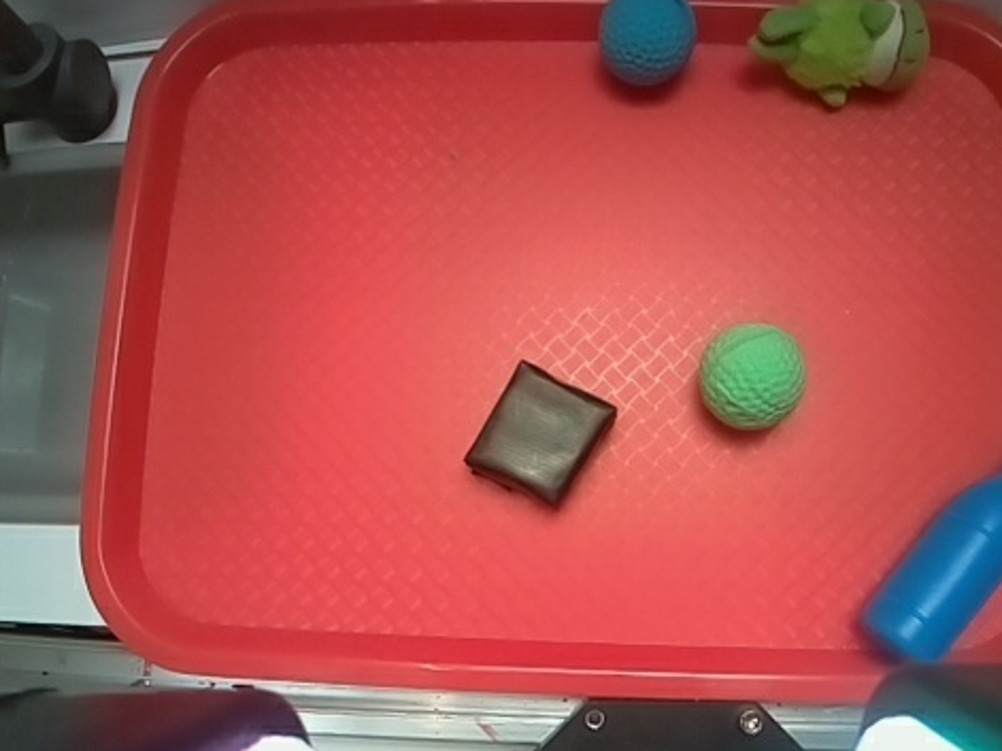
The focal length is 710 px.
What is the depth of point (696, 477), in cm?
29.4
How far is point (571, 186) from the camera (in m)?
0.31
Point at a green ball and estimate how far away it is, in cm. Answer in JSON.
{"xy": [749, 375], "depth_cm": 26.4}
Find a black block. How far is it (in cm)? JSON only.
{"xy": [539, 430], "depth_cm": 28.3}
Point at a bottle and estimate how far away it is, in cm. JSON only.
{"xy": [966, 552], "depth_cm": 26.7}
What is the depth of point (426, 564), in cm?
29.5
